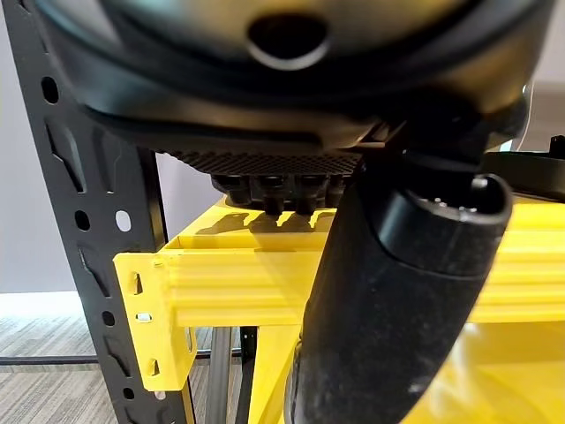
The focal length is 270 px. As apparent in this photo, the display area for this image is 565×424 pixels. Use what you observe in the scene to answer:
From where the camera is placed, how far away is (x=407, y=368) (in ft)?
0.232

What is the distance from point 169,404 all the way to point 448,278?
23.4 centimetres

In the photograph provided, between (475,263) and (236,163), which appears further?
(236,163)

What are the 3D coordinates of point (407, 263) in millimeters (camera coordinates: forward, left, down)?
(61, -25, 9)

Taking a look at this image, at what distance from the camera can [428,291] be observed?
6.2 centimetres

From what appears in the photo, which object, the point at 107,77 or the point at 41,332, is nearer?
the point at 107,77

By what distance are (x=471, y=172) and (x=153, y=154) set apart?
0.160 metres

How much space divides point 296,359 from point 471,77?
0.093m

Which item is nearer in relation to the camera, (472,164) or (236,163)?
(472,164)

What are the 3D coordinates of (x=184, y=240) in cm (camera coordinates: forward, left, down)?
(16.6, 7.0, 1.1)

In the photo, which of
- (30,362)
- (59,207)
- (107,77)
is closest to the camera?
(107,77)

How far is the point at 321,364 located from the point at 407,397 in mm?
25

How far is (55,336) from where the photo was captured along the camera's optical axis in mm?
897

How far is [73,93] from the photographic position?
48 mm

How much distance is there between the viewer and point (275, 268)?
146 mm

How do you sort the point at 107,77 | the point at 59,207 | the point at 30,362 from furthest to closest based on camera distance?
1. the point at 30,362
2. the point at 59,207
3. the point at 107,77

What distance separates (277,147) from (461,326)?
6.4 cm

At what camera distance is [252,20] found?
39 millimetres

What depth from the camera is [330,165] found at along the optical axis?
0.085 m

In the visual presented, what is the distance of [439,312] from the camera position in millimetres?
64

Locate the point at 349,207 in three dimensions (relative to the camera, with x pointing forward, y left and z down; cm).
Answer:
(7.2, -1.4, -0.4)

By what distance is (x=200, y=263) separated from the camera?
0.153 metres

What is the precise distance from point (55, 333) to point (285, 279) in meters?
1.182
